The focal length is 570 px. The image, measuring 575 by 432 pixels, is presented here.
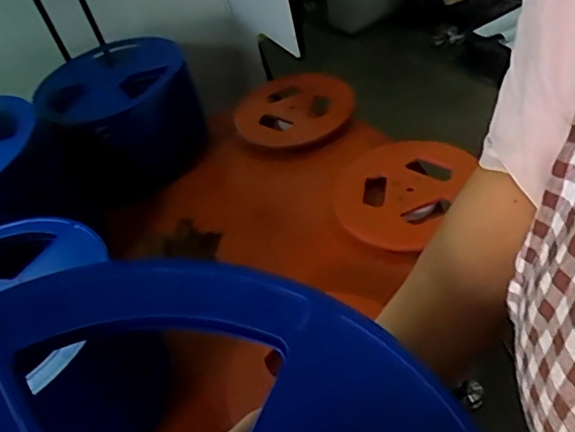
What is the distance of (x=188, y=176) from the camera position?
1.161 metres

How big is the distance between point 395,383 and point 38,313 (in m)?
0.169

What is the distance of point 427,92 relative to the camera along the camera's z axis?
7.180 ft

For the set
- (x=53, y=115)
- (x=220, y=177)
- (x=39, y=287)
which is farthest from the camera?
(x=220, y=177)

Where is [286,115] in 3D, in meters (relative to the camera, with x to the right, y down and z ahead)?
(-0.003, -0.215, 1.229)

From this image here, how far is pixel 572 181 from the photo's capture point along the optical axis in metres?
0.216

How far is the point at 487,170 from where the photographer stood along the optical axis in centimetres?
37.0

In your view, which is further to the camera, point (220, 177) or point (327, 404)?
point (220, 177)

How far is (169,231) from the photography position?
3.458 ft

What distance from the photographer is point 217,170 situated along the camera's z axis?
114.2cm

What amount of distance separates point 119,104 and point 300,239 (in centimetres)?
41.8

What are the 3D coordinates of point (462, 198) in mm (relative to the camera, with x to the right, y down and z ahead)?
(114, -11, 375)

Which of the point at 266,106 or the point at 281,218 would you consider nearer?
the point at 281,218

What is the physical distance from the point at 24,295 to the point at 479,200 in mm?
265

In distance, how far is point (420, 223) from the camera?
957 millimetres

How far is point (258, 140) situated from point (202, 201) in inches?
7.15

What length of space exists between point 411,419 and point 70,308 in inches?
6.59

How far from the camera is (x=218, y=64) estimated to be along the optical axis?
4.064 feet

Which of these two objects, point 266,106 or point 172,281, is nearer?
point 172,281

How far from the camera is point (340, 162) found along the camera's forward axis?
1.097 metres

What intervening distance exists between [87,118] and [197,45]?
350mm

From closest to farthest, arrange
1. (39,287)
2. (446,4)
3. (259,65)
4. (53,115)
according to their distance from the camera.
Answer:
(39,287) < (53,115) < (259,65) < (446,4)

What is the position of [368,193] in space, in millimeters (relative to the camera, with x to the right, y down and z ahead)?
(146, -40, 1035)
